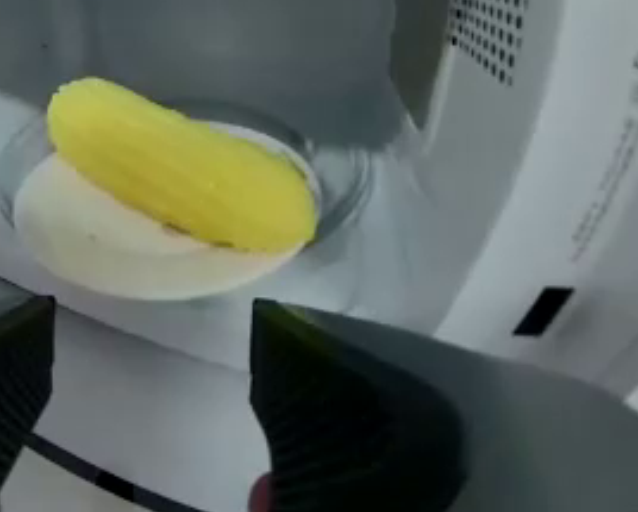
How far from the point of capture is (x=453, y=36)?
151 mm

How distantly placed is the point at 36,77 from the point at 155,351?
0.839 ft

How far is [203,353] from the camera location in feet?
0.592

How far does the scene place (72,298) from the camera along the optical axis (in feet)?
0.555

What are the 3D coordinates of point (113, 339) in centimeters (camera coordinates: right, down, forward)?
(-9.8, 4.8, 16.8)

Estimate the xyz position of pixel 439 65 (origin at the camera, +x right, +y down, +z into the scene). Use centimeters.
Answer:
(6.4, -8.5, 16.9)

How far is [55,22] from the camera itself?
0.218 m

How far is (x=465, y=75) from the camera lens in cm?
14.6

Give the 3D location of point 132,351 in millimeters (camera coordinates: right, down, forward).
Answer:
(-87, 52, 169)

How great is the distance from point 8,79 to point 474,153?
310 mm

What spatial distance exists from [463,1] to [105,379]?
0.232 m

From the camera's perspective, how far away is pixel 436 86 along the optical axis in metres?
0.173

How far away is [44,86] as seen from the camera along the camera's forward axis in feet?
0.745

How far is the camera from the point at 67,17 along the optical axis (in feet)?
0.752

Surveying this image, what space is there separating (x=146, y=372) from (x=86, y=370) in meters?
0.029

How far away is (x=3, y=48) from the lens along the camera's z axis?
6.58 inches
